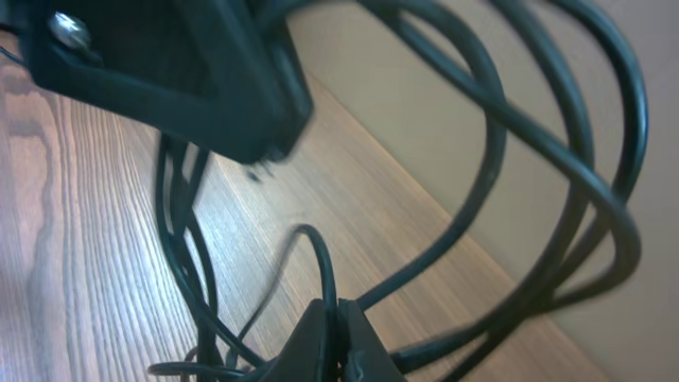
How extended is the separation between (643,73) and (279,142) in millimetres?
557

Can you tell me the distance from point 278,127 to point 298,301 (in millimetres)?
439

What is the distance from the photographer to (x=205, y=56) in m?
0.07

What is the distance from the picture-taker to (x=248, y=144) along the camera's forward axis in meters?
0.07

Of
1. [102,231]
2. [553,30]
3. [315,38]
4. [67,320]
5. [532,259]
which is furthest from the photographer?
[315,38]

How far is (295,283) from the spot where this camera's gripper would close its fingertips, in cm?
40.9

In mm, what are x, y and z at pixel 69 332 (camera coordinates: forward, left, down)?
(367, 287, 154)

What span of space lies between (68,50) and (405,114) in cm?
70.8

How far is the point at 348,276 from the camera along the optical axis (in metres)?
0.52

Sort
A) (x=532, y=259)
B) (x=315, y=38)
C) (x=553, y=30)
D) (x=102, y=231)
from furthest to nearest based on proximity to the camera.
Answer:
1. (x=315, y=38)
2. (x=532, y=259)
3. (x=553, y=30)
4. (x=102, y=231)

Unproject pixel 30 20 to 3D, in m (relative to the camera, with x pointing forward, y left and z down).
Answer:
(0.086, 0.077, -0.043)

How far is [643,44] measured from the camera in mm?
425

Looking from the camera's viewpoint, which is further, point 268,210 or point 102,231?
point 268,210

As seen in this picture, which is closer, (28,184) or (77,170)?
(28,184)

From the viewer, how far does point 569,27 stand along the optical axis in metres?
0.48

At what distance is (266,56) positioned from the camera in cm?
6.7

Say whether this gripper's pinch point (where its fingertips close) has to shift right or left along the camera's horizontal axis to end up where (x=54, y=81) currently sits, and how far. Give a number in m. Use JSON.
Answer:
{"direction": "left", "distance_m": 0.073}

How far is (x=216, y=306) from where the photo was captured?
43.4 cm

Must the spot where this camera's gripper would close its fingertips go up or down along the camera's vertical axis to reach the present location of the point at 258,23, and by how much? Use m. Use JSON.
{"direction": "up", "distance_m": 0.069}

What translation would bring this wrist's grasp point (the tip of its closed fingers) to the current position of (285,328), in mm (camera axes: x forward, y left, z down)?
(345, 64, 142)

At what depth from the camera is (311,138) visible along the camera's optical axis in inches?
29.64

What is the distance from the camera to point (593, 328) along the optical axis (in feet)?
1.78

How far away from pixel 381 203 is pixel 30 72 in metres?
0.60

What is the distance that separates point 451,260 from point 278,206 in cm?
31.9

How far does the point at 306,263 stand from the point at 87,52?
0.46 metres

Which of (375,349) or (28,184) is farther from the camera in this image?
(28,184)

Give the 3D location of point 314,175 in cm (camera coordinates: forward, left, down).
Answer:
(66.8, 4.2, -2.8)
